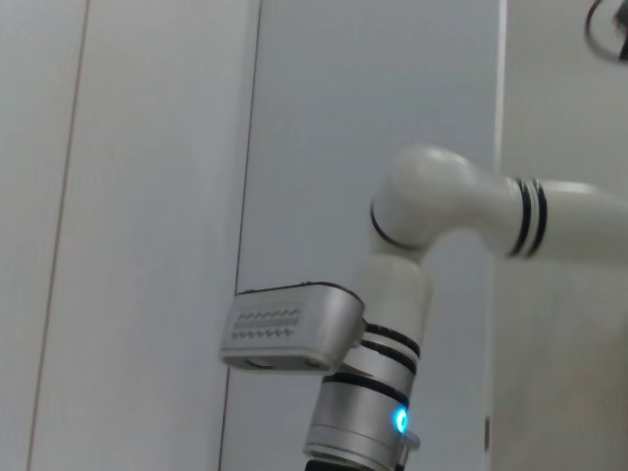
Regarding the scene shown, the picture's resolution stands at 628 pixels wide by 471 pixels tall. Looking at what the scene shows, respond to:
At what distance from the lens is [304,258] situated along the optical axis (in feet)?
3.13

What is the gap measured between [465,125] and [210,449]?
0.62 meters

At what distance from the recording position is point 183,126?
0.83 m

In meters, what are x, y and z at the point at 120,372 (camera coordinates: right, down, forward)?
(-0.221, 0.159, 0.711)

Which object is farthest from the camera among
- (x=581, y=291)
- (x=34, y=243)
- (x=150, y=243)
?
(x=581, y=291)

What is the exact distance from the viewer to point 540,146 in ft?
5.53

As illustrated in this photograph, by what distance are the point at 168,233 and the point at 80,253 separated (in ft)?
0.55

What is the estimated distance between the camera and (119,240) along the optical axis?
2.322ft

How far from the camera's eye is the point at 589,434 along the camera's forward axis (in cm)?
157.5

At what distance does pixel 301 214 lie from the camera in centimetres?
96.8

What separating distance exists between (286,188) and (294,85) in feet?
0.58

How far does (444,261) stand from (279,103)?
38.6 centimetres

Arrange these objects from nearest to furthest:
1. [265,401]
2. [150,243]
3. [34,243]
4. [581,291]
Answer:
[34,243] < [150,243] < [265,401] < [581,291]

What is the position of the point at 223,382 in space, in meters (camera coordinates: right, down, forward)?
(-0.133, 0.228, 0.946)

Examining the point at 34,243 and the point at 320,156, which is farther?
the point at 320,156

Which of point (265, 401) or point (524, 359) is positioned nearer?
point (265, 401)

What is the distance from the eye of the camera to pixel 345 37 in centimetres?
99.0

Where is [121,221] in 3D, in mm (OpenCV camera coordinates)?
(-220, -20, 709)

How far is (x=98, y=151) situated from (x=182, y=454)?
434mm

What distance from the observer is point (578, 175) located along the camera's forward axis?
163.7cm

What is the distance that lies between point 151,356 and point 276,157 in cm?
39.6

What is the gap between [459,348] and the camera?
847 mm

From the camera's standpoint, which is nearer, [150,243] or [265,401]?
[150,243]
